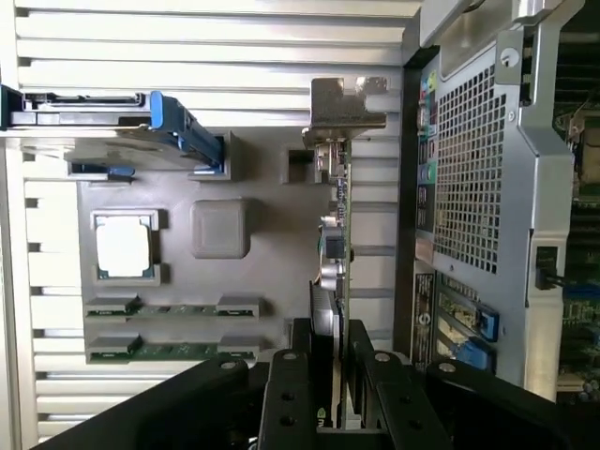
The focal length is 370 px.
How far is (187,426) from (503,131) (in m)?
0.186

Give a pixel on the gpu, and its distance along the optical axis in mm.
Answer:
(335, 253), 149 mm

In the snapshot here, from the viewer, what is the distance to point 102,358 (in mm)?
304

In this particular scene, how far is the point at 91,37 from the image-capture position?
314 millimetres

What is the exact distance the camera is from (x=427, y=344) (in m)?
0.322

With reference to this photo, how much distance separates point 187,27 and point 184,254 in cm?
19.6

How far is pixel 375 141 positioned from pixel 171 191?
0.184 metres

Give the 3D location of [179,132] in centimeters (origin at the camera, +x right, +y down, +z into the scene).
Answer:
(-5.6, -4.5, 17.3)

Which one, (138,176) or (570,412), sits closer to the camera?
(570,412)

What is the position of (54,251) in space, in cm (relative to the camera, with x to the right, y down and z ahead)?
(-22.0, 2.0, 32.8)

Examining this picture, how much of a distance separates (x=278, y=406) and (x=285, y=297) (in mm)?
248

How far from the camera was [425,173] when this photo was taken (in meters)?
0.291

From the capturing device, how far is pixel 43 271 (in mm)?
329

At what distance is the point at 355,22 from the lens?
31.7 centimetres

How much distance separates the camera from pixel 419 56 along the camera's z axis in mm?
279

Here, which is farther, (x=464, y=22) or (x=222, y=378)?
(x=464, y=22)

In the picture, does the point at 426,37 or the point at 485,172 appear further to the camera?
the point at 426,37

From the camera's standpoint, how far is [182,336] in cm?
32.9
